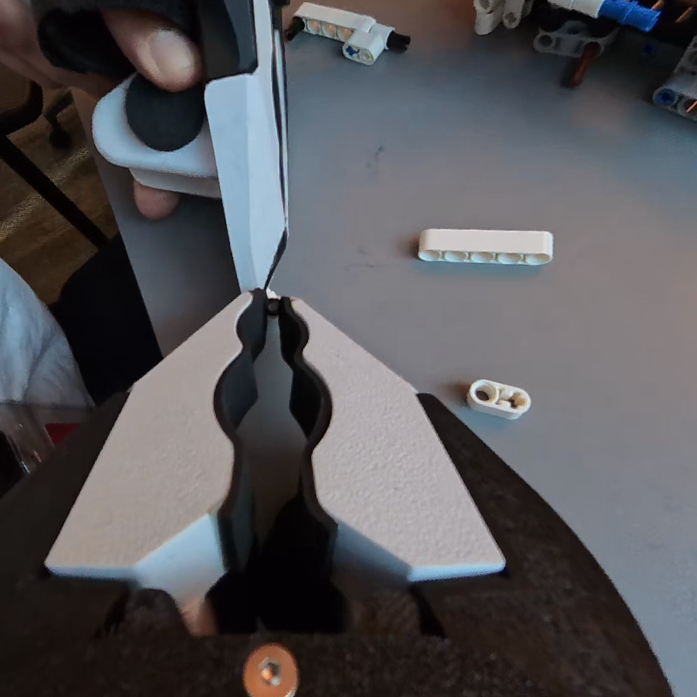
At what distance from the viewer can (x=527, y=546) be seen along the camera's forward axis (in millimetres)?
71

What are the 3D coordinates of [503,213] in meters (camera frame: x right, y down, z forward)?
(0.050, -0.046, 0.168)

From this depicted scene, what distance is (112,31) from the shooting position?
0.408 ft

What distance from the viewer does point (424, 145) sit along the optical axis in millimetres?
182

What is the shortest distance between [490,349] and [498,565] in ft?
0.299

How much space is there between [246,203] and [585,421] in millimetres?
115

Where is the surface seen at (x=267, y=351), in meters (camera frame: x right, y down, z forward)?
(-0.029, 0.001, 0.158)

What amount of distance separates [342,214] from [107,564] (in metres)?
0.143

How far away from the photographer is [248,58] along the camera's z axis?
0.121m

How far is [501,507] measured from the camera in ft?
0.250

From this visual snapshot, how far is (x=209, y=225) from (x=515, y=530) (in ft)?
0.502

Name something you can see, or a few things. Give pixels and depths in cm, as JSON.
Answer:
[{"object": "table", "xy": [565, 429], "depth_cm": 14.1}, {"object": "small white two-hole connector", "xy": [499, 398], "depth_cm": 13.8}, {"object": "white beam assembly", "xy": [349, 29], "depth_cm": 19.8}, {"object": "white five-hole beam", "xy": [484, 246], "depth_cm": 15.6}]

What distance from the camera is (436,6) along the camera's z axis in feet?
0.681

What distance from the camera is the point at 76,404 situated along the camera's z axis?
25.4cm

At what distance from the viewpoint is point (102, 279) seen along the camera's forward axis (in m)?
0.349
